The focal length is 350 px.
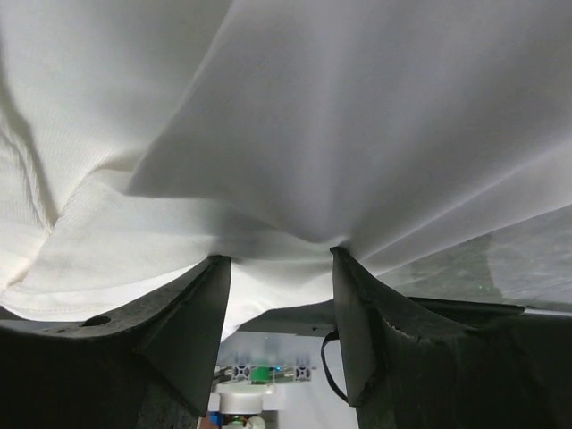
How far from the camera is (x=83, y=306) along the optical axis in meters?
0.168

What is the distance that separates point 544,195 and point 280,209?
8.3 cm

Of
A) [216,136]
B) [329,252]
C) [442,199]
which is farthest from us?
[329,252]

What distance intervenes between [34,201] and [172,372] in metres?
0.071

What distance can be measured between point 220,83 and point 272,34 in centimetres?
1.6

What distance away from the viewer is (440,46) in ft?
0.222

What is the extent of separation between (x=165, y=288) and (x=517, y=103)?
0.101 m

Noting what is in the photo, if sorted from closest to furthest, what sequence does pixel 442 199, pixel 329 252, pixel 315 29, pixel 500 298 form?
pixel 315 29
pixel 442 199
pixel 329 252
pixel 500 298

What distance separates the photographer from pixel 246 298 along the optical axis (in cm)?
18.3

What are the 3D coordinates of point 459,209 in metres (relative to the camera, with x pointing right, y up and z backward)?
(0.056, 0.001, -0.118)

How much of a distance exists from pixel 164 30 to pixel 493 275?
18.6 cm

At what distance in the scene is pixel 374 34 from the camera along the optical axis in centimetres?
6.5

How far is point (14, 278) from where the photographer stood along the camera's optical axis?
0.146 meters

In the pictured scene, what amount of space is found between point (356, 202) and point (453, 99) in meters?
0.045

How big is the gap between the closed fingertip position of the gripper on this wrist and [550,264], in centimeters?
12.9

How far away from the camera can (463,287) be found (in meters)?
0.199

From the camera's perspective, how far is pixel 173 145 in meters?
0.089

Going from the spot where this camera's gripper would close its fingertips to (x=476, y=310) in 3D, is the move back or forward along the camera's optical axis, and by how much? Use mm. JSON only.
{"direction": "forward", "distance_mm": 92}

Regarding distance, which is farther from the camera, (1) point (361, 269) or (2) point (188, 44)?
(1) point (361, 269)

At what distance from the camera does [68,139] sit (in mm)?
89

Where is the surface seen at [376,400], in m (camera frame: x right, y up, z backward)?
(0.017, -0.039, -0.072)

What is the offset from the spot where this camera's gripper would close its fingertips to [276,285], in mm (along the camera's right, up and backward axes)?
(-3, -16, -18)

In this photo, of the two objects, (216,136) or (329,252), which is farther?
(329,252)

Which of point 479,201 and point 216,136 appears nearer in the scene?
point 216,136

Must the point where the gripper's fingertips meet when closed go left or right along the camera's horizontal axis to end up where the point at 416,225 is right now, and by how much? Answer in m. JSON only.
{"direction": "right", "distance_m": 0.049}

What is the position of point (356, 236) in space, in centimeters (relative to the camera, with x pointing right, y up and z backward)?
(2.3, -0.9, -13.1)

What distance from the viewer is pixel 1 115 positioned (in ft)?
0.272
